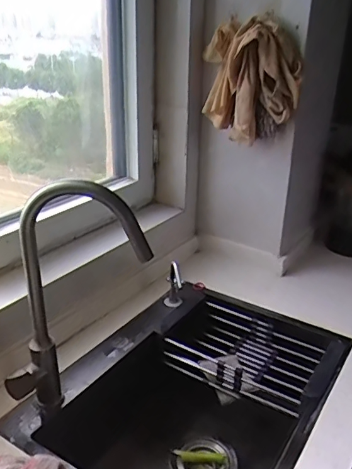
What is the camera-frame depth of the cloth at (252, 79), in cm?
104.6
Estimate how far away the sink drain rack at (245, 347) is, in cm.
106.8
